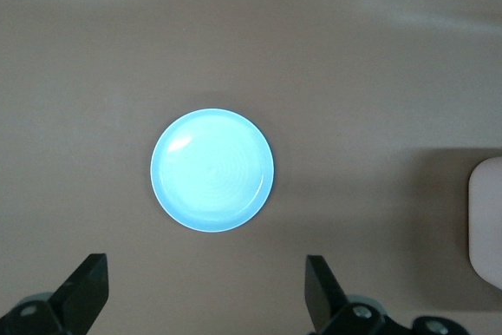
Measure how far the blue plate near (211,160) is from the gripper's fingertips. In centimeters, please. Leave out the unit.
35.9

